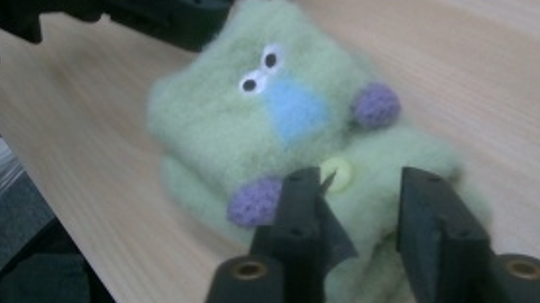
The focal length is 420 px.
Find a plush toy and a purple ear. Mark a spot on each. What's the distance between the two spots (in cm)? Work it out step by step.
Plush toy: at (278, 107), depth ≈ 13.9 cm
Purple ear: at (375, 109), depth ≈ 13.7 cm
Gap in the image plane ≈ 3.2 cm
Depth gap = 13.9 - 13.7 = 0.2 cm
Distance = sqrt(gap in the image plane^2 + depth gap^2) = sqrt(3.2^2 + 0.2^2) = 3.2 cm
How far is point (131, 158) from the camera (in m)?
0.208
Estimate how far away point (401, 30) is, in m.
0.189
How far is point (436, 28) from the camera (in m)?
0.183
